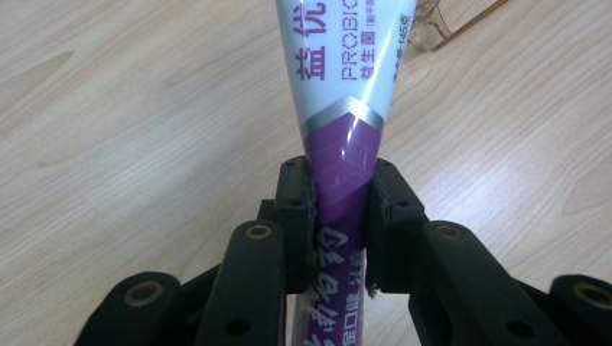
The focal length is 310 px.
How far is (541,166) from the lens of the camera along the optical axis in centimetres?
21.0

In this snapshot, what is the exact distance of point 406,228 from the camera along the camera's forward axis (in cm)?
7.6

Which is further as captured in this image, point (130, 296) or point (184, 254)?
point (184, 254)

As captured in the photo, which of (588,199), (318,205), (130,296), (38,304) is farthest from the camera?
(588,199)

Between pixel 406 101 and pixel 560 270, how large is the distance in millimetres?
149

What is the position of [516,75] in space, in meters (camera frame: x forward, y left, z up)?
(0.216, -0.146, 0.068)

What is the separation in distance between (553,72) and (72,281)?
0.343m

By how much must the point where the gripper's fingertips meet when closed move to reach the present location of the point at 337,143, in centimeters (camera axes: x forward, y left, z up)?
(-3.5, 0.2, 1.5)

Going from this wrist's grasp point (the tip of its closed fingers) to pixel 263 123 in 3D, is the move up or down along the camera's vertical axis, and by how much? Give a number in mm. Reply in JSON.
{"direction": "up", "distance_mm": 40}

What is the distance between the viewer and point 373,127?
79 millimetres

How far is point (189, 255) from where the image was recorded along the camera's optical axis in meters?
0.191

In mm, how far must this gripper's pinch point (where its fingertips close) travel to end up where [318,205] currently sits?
27

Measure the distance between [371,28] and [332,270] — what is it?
0.062 m

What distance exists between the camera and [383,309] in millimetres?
194

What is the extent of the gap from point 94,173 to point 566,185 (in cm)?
30.8

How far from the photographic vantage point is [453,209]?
0.203 m

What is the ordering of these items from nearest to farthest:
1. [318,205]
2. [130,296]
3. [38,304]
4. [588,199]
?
1. [130,296]
2. [318,205]
3. [38,304]
4. [588,199]

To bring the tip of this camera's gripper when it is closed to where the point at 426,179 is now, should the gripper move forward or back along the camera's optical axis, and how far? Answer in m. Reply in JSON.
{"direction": "forward", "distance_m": 0.091}

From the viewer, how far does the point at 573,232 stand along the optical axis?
0.206m

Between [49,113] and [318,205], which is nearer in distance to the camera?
[318,205]

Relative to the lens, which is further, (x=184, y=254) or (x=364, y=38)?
(x=184, y=254)

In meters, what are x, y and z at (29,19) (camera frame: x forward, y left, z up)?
(0.202, 0.179, 0.100)

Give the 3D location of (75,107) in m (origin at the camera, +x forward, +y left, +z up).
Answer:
(0.198, 0.147, 0.042)

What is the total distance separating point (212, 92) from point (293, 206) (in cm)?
15.2

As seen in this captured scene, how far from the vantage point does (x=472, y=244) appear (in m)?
0.067

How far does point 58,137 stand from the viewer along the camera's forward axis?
195mm

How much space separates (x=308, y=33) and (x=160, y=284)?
6.1 cm
